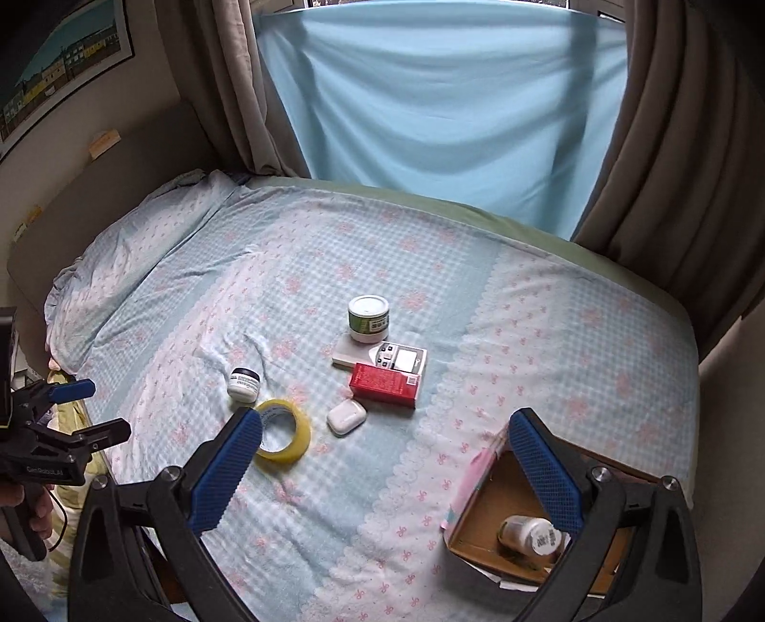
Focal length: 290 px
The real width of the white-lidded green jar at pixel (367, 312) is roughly 2.6 inches.
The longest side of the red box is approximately 4.0 inches.
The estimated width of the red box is 1.9 inches.
